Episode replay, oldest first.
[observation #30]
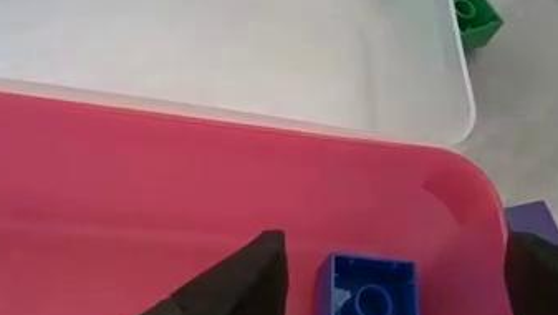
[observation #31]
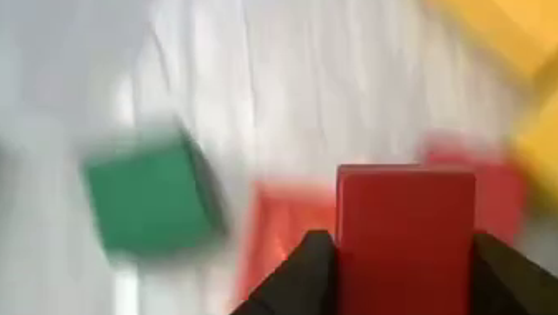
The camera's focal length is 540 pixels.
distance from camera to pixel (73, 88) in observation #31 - 19.1 centimeters
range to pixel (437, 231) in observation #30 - 18.0 centimeters
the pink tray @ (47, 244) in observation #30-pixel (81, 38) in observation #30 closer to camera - the pink tray @ (47, 244) in observation #30
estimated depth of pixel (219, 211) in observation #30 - 18.8 centimeters
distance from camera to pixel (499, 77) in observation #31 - 18.3 centimeters
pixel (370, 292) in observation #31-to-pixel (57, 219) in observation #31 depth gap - 9.4 centimeters
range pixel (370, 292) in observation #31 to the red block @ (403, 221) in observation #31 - 1.3 centimeters
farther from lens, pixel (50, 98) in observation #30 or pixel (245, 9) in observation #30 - pixel (245, 9) in observation #30
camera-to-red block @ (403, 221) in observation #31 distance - 8.5 centimeters
